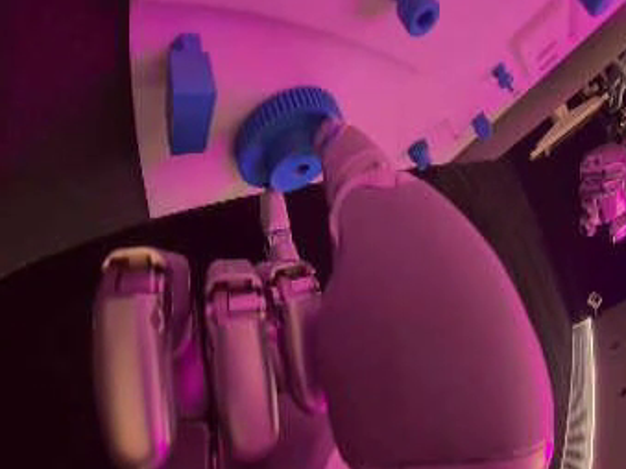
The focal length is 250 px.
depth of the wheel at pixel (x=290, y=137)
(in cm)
11 cm
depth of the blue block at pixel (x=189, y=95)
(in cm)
6 cm
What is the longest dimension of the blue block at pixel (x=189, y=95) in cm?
3 cm
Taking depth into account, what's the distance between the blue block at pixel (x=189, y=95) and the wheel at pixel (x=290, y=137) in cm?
6 cm
